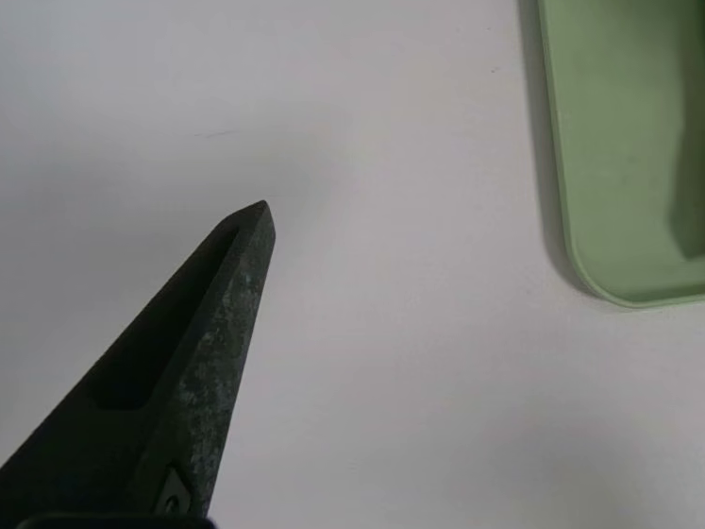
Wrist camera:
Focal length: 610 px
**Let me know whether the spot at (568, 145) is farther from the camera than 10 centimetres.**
yes

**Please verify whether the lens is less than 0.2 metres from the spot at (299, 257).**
no

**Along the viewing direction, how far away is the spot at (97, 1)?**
approx. 0.269 metres

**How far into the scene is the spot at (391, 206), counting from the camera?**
approx. 0.272 metres

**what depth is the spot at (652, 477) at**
approx. 0.273 metres

